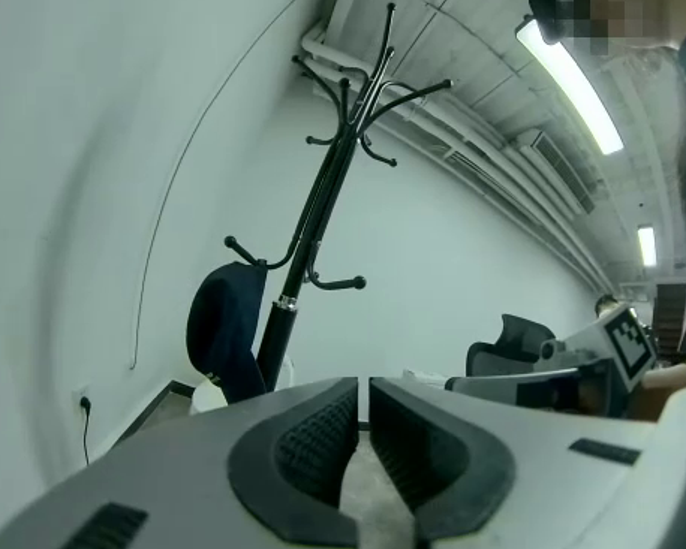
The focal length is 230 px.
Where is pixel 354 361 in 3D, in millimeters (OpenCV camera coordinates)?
(81, 682, 1712)

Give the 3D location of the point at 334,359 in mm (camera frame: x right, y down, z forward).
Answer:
(-68, 652, 1676)

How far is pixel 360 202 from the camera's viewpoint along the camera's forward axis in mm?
1722

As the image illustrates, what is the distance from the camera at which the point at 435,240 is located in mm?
1889

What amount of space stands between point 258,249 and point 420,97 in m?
1.609

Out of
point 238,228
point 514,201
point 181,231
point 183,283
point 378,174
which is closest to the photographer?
point 181,231

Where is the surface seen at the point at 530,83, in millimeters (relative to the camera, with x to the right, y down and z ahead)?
(1362, -1420, 1005)

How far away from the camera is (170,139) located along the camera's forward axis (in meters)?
0.613

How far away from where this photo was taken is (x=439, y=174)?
75.36 inches

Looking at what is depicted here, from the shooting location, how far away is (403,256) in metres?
1.813

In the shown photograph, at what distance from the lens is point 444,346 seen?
1916 mm

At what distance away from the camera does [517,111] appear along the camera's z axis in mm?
1297

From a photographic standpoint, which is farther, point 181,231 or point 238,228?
point 238,228

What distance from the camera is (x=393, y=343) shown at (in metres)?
1.793

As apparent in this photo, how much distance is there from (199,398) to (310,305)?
93.9 centimetres

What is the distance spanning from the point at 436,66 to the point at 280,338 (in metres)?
2.135

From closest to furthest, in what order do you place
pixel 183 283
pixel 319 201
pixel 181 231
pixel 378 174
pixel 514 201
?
pixel 319 201
pixel 181 231
pixel 183 283
pixel 378 174
pixel 514 201

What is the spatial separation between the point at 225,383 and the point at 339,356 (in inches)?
55.73

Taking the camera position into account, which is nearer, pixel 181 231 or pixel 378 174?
pixel 181 231

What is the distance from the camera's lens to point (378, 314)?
5.770 feet

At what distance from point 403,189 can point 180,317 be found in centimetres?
194.4

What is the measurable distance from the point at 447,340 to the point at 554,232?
1995mm

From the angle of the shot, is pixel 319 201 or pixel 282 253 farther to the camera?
pixel 282 253
